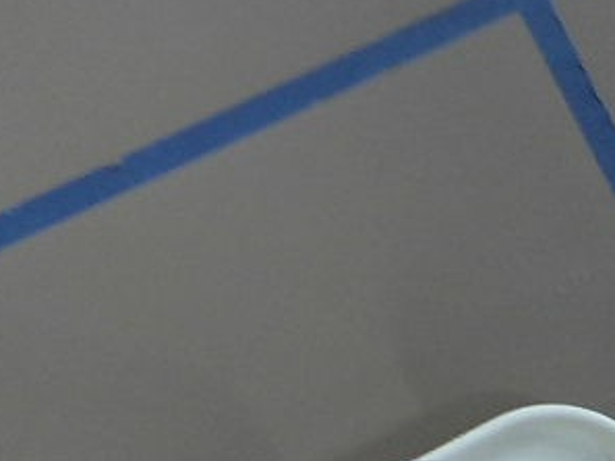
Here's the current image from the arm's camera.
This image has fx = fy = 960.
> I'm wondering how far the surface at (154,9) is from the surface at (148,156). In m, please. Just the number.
0.044
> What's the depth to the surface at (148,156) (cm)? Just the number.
27.9
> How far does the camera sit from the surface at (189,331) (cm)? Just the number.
27.5
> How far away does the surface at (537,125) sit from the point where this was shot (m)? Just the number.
0.289
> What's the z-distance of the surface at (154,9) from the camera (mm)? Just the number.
283
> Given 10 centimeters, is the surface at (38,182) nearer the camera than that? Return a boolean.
false
